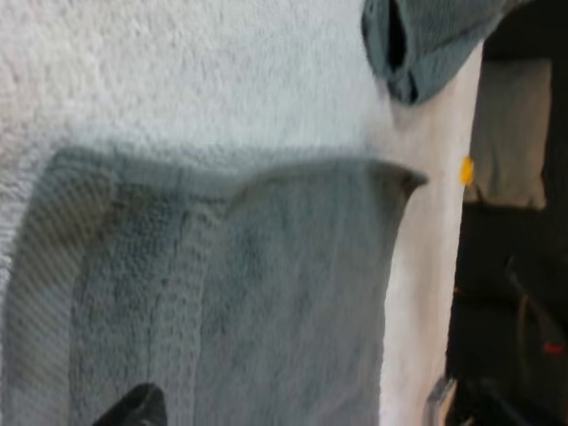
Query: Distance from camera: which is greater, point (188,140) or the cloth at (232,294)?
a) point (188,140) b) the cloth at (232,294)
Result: a) point (188,140)
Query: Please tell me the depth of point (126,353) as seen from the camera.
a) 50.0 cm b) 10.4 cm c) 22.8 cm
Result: b) 10.4 cm
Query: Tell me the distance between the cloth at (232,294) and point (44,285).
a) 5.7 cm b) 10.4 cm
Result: a) 5.7 cm
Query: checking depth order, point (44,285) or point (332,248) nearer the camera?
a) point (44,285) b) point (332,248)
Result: a) point (44,285)
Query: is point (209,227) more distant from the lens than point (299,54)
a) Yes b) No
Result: b) No
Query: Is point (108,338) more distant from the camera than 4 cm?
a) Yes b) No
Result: a) Yes
